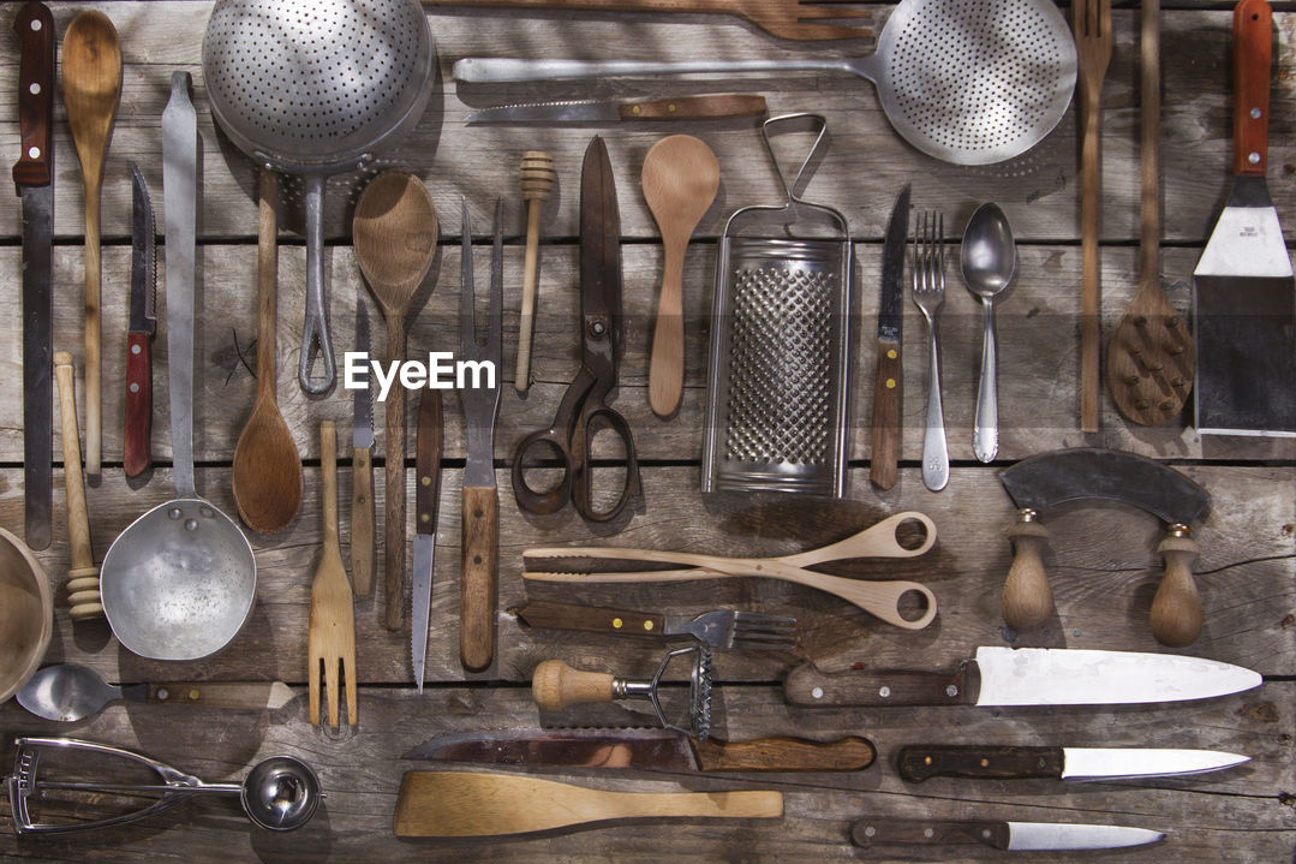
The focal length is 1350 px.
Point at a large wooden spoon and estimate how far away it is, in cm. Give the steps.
Location: (91, 149)
Edges: (91, 11), (91, 477)
Span in pixels = 477 - 11 = 466 px
True span: about 31.8 cm
Distance from the camera = focal length * true span / span in pixels = 1350 * 31.8 / 466 = 92.1 cm
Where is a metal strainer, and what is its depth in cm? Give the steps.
Location: (920, 66)
Edges: (454, 71), (1076, 66)
Span in pixels = sqrt((1076 - 454)^2 + (71 - 66)^2) = 622 px
True span: about 43.0 cm
Distance from the camera = focal length * true span / span in pixels = 1350 * 43.0 / 622 = 93.3 cm
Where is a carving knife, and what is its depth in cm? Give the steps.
Location: (37, 264)
Edges: (37, 1), (37, 547)
Span in pixels = 547 - 1 = 546 px
True span: about 37.0 cm
Distance from the camera = focal length * true span / span in pixels = 1350 * 37.0 / 546 = 91.5 cm
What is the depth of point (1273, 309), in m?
0.93
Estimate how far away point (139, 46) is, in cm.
93.1
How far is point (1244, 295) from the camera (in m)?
0.93
